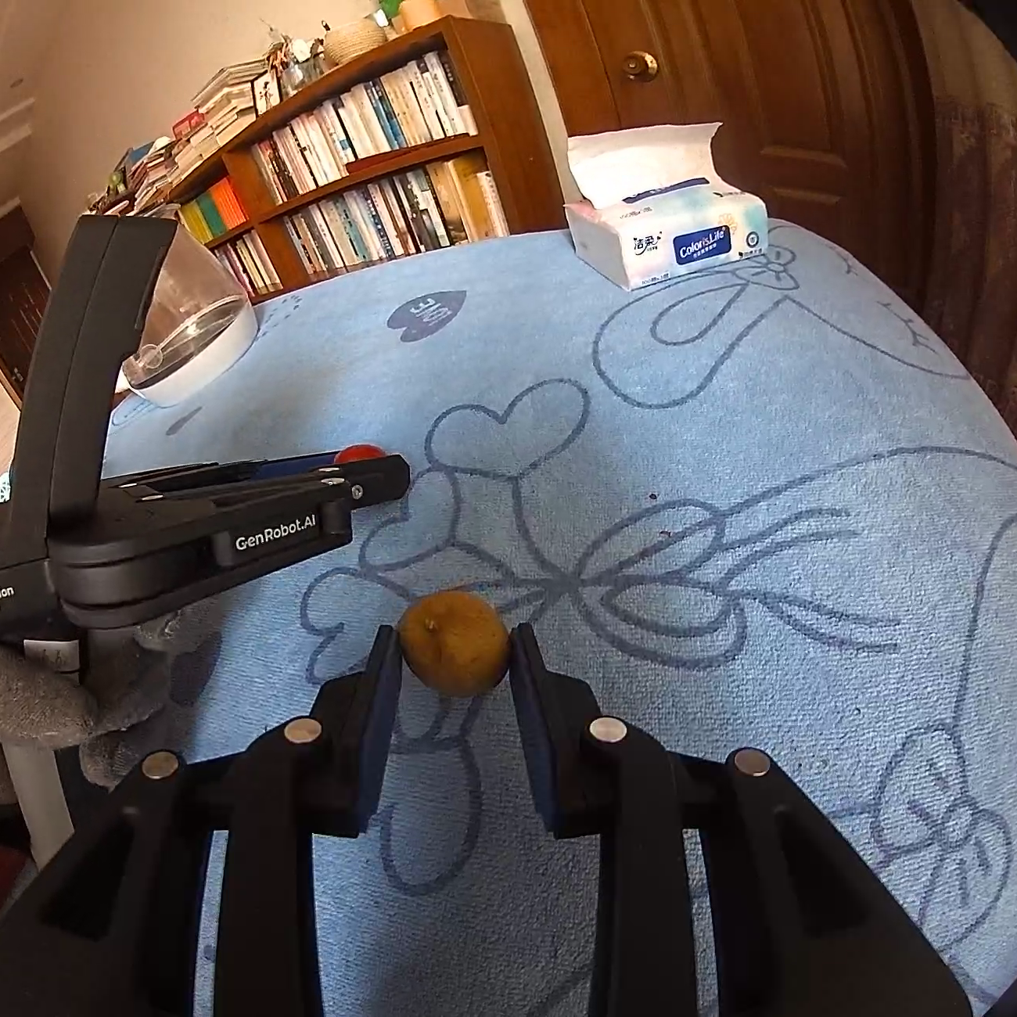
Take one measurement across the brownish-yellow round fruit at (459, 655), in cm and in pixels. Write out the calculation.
True size ≈ 2.8 cm
Opposite edges: (440, 590), (471, 696)
Size in pixels = sqrt((471 - 440)^2 + (696 - 590)^2) = 110 px
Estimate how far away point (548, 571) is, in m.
0.161
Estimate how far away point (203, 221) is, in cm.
136.9
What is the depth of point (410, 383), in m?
0.268
